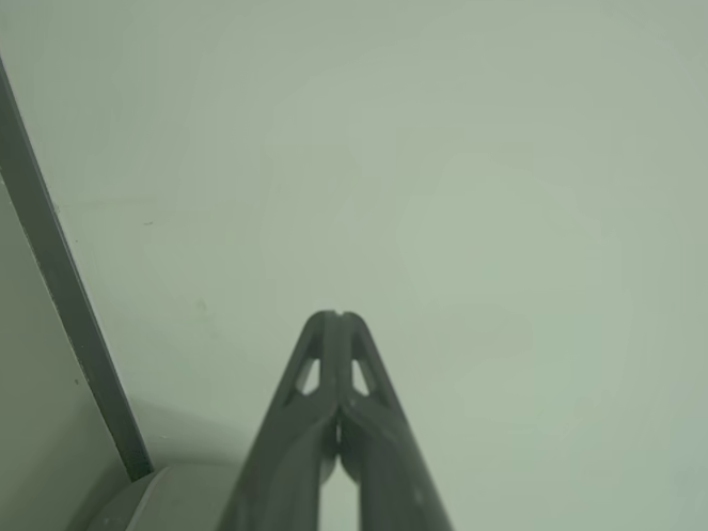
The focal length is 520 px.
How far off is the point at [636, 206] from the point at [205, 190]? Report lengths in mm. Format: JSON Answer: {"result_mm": 485}
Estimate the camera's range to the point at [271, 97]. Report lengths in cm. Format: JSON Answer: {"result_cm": 56.8}
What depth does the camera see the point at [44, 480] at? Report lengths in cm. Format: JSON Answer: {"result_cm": 65.9}
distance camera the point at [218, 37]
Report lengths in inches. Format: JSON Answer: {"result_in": 21.5}
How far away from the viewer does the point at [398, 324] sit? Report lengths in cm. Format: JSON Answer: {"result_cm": 66.7}
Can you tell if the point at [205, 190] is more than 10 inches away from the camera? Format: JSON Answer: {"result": true}
